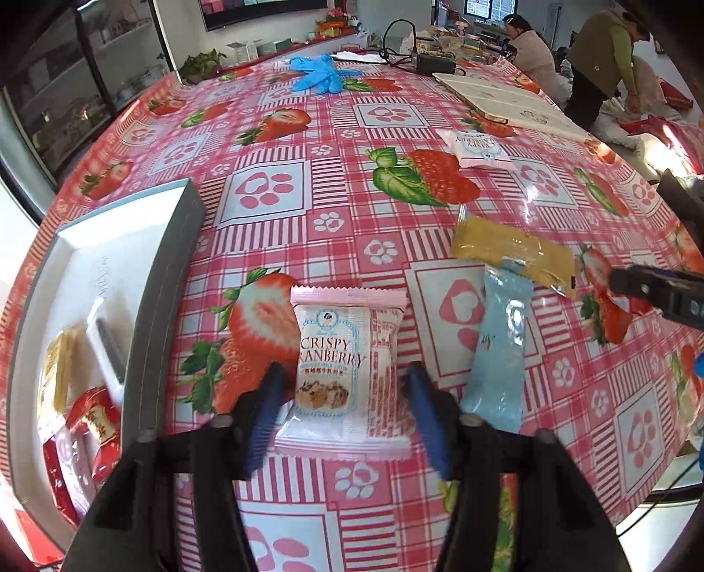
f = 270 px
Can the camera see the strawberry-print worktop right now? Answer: Yep
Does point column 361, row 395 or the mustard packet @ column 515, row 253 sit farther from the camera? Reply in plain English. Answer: The mustard packet @ column 515, row 253 is deeper.
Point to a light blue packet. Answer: column 500, row 348
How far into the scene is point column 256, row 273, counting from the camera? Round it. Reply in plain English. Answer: It's about 15 cm away.
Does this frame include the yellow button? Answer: Nope
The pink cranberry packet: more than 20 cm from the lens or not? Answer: Nope
